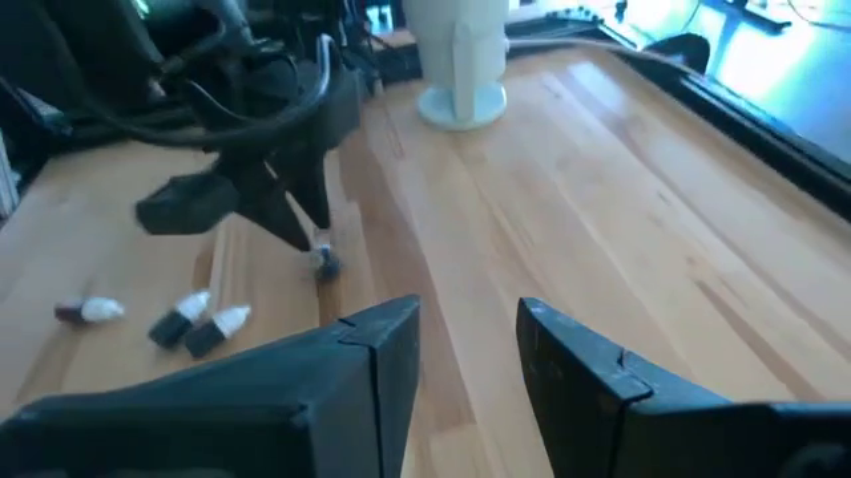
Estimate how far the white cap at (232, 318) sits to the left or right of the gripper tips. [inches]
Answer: left 6 inches
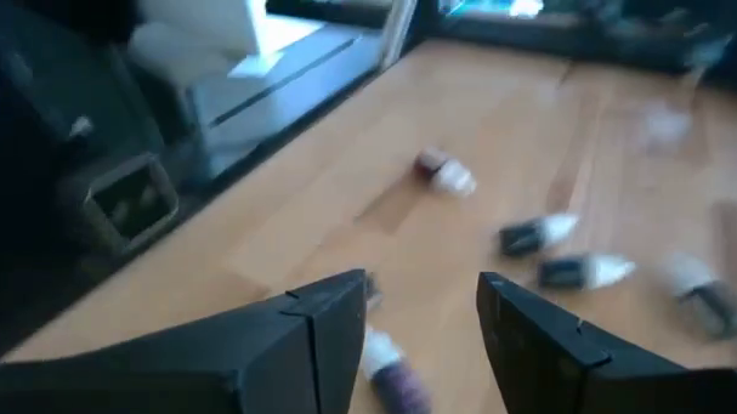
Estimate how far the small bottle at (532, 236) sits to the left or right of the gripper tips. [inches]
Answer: right 3 inches
